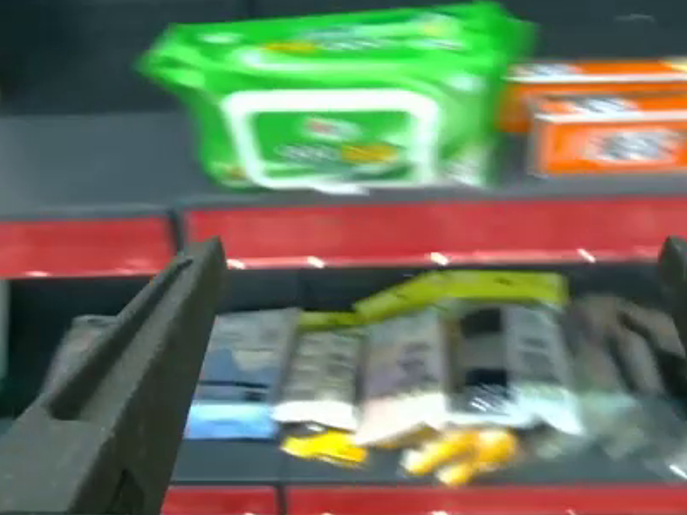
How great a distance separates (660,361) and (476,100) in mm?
546

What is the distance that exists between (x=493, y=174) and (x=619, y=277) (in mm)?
512

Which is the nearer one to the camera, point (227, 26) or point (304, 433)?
point (227, 26)

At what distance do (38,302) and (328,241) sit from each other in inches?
26.67

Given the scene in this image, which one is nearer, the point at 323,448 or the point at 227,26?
the point at 227,26

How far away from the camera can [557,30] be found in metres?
0.560

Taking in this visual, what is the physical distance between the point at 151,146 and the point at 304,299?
40.2 cm

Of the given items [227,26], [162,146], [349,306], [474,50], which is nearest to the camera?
[474,50]

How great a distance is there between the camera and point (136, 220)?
15.74 inches

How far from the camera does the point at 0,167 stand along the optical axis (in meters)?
0.464

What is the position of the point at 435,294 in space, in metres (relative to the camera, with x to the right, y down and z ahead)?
(0.120, 0.049, 0.742)

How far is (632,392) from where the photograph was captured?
0.658 meters

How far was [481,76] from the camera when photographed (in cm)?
30.6

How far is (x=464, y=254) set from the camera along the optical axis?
37.7 cm

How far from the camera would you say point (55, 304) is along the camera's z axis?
88.8cm

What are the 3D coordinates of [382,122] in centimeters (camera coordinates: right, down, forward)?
(2.2, -7.6, 32.4)

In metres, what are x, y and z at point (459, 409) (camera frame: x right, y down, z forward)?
(0.129, 0.170, 0.622)

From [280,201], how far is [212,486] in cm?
45.3

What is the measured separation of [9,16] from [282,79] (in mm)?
447

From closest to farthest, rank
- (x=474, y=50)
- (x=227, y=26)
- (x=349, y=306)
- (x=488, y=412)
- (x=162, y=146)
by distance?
(x=474, y=50) → (x=227, y=26) → (x=162, y=146) → (x=488, y=412) → (x=349, y=306)

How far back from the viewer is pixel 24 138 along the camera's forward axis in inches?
19.49

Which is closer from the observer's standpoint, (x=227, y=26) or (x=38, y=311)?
(x=227, y=26)

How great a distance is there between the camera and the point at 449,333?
2.312 ft
